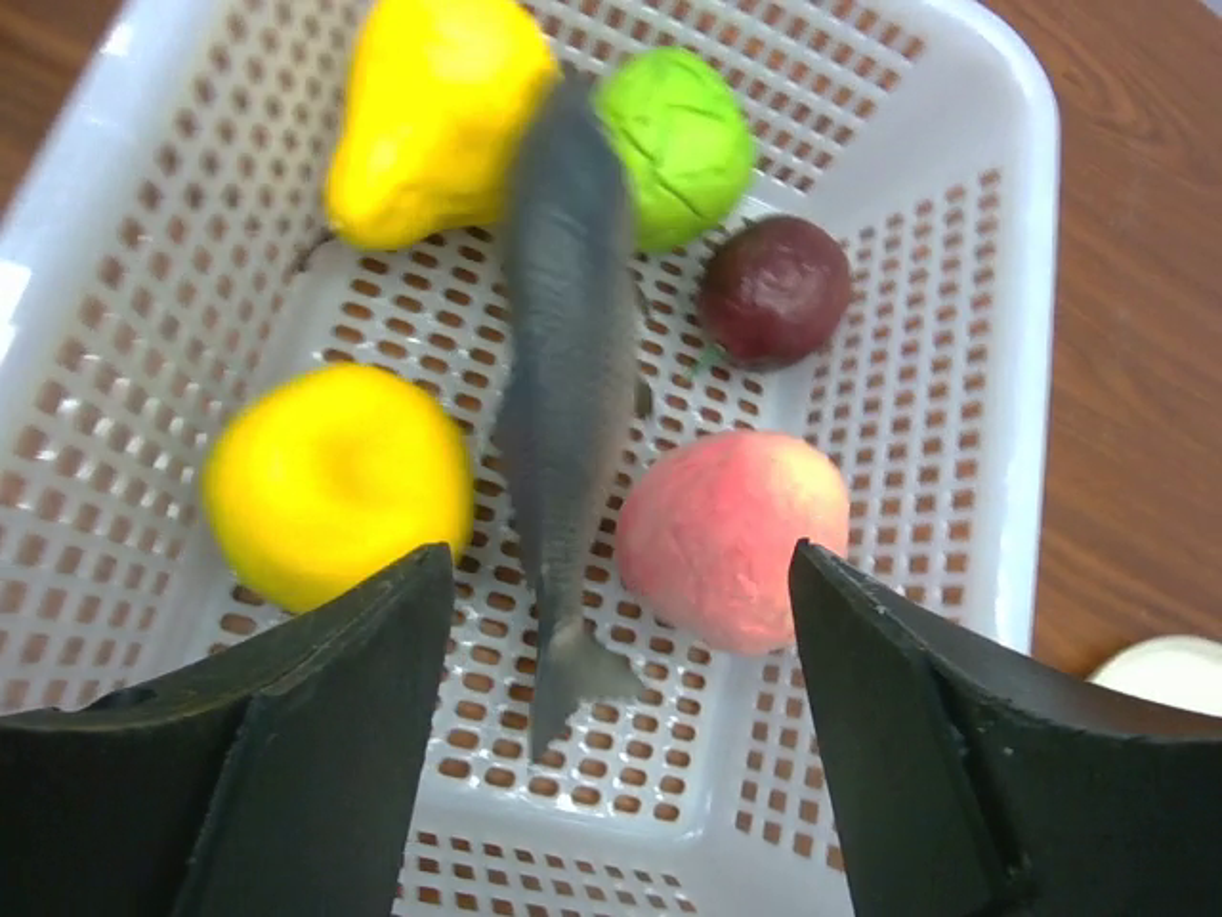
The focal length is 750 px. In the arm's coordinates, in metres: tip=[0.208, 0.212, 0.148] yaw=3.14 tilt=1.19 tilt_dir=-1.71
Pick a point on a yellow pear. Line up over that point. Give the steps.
Yellow pear: pixel (432, 115)
Where the gripper would land: (509, 620)
Error right in the picture ≈ -0.042 m
Error up in the picture ≈ 0.140 m
Picture right, in the arm's axes = (cos(yaw), sin(yaw)) = (cos(3.14), sin(3.14)) = (-1.000, 0.002)
Picture up, in the arm's axes = (-sin(yaw), cos(yaw)) = (-0.002, -1.000)
Move = error right × picture right + error up × picture up = -0.042 × (-1.000, 0.002) + 0.140 × (-0.002, -1.000) = (0.042, -0.140) m
Goal = tip + move = (0.208, 0.212) + (0.042, -0.140) = (0.250, 0.072) m
Length of the move = √(0.042² + (-0.140)²) = 0.146 m
Lined up already (within 0.02 m)? 0.146 ≥ 0.02, so no
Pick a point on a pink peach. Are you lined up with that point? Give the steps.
Pink peach: pixel (732, 535)
Where the gripper would land: (509, 620)
Error right in the picture ≈ 0.054 m
Error up in the picture ≈ 0.020 m
Picture right, in the arm's axes = (cos(yaw), sin(yaw)) = (cos(3.14), sin(3.14)) = (-1.000, 0.002)
Picture up, in the arm's axes = (-sin(yaw), cos(yaw)) = (-0.002, -1.000)
Move = error right × picture right + error up × picture up = 0.054 × (-1.000, 0.002) + 0.020 × (-0.002, -1.000) = (-0.054, -0.020) m
Goal = tip + move = (0.208, 0.212) + (-0.054, -0.020) = (0.154, 0.192) m
Length of the move = √((-0.054)² + (-0.020)²) = 0.058 m
Lined up (within 0.02 m)? 0.058 ≥ 0.02, so no
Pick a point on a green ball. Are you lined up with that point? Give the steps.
Green ball: pixel (671, 144)
Where the gripper would land: (509, 620)
Error right in the picture ≈ 0.035 m
Error up in the picture ≈ 0.151 m
Picture right, in the arm's axes = (cos(yaw), sin(yaw)) = (cos(3.14), sin(3.14)) = (-1.000, 0.002)
Picture up, in the arm's axes = (-sin(yaw), cos(yaw)) = (-0.002, -1.000)
Move = error right × picture right + error up × picture up = 0.035 × (-1.000, 0.002) + 0.151 × (-0.002, -1.000) = (-0.035, -0.151) m
Goal = tip + move = (0.208, 0.212) + (-0.035, -0.151) = (0.173, 0.061) m
Length of the move = √((-0.035)² + (-0.151)²) = 0.155 m
Lined up (within 0.02 m)? 0.155 ≥ 0.02, so no
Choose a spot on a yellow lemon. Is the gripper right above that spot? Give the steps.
Yellow lemon: pixel (338, 478)
Where the gripper would land: (509, 620)
Error right in the picture ≈ -0.057 m
Error up in the picture ≈ 0.029 m
Picture right, in the arm's axes = (cos(yaw), sin(yaw)) = (cos(3.14), sin(3.14)) = (-1.000, 0.002)
Picture up, in the arm's axes = (-sin(yaw), cos(yaw)) = (-0.002, -1.000)
Move = error right × picture right + error up × picture up = -0.057 × (-1.000, 0.002) + 0.029 × (-0.002, -1.000) = (0.057, -0.029) m
Goal = tip + move = (0.208, 0.212) + (0.057, -0.029) = (0.265, 0.183) m
Length of the move = √(0.057² + (-0.029)²) = 0.064 m
Lined up (within 0.02 m)? 0.064 ≥ 0.02, so no
